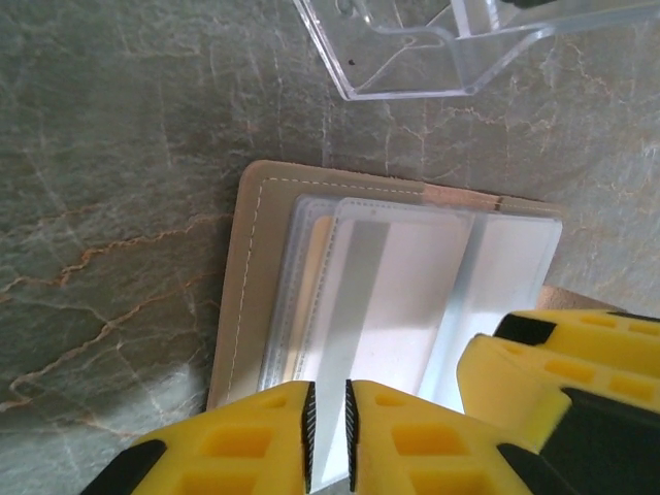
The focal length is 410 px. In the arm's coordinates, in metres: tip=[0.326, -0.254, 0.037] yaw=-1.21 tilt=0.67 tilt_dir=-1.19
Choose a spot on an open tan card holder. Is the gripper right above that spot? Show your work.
Open tan card holder: pixel (245, 278)
Where the gripper would land: (291, 361)
Error right in the image ≈ -0.008 m
Error up in the image ≈ 0.025 m
Image right, in the arm's axes = (cos(yaw), sin(yaw)) = (cos(-1.21), sin(-1.21)) = (0.353, -0.936)
Image up, in the arm's axes = (-sin(yaw), cos(yaw)) = (0.936, 0.353)
Move = error right × image right + error up × image up = -0.008 × (0.353, -0.936) + 0.025 × (0.936, 0.353) = (0.021, 0.016) m
Target = tip + move = (0.326, -0.254) + (0.021, 0.016) = (0.347, -0.238) m
Distance to move = √(0.021² + 0.016²) = 0.026 m
Lined up (within 0.02 m)? 0.026 ≥ 0.02, so no
